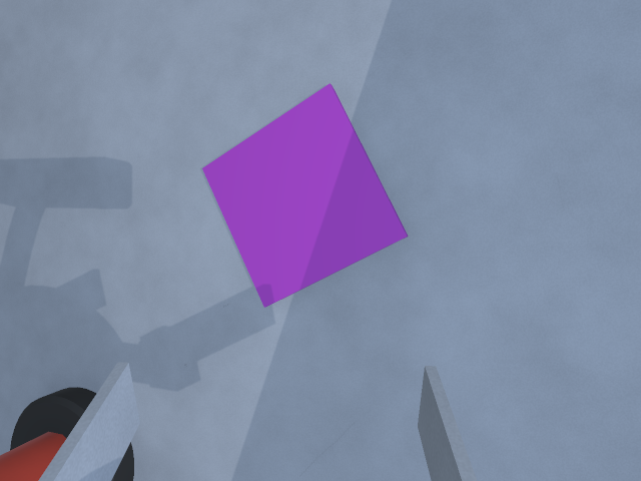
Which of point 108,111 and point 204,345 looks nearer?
point 204,345

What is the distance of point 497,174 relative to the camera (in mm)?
207

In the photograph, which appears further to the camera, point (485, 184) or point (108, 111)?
point (108, 111)

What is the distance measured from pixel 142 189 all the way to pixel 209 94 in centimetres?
7.3

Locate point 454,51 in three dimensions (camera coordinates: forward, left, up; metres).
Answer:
(0.212, -0.063, 0.089)

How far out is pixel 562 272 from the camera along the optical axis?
0.651 feet

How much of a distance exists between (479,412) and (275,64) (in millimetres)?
206

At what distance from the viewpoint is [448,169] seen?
0.21 metres

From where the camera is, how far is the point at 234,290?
0.846 feet

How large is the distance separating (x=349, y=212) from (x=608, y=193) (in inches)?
4.52

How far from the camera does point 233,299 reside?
258 millimetres

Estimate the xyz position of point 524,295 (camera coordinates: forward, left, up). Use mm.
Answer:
(204, -93, -25)

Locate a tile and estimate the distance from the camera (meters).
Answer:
[302, 198], 0.237 meters

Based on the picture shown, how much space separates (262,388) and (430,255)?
0.12 metres

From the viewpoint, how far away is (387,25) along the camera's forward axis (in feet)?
0.73

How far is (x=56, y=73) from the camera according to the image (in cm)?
30.2

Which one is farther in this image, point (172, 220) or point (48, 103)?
point (48, 103)

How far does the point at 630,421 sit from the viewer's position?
191 mm
